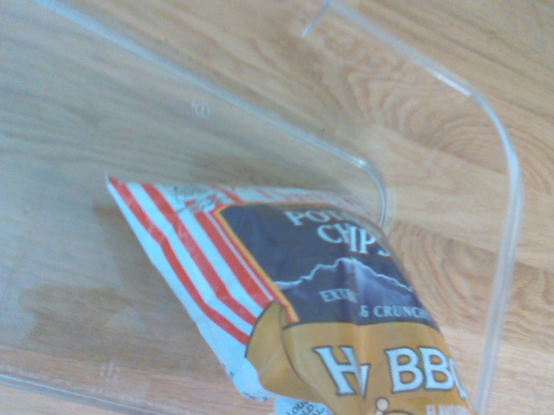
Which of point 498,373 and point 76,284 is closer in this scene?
point 76,284

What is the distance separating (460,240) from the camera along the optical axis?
33.9 centimetres

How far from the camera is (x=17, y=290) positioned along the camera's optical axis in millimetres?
228

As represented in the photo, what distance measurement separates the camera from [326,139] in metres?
0.306

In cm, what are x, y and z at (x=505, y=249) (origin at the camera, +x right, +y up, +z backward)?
(15.4, -2.7, -35.5)

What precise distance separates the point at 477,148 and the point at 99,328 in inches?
10.41

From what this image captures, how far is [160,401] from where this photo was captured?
0.245 metres

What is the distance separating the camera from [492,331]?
338 mm

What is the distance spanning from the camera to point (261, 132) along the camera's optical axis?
0.288 meters

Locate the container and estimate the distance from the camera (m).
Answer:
(506, 173), 0.366 m

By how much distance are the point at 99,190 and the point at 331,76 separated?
151mm

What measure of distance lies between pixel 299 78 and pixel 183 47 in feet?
0.225

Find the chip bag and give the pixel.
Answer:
(295, 293)

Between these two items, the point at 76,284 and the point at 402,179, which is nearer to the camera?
the point at 76,284

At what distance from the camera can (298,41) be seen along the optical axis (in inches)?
12.10

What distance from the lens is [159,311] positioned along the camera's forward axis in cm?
25.1

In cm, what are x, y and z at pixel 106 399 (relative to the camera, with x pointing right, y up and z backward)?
(-7.6, -8.5, -23.6)

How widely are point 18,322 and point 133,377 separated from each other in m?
0.055
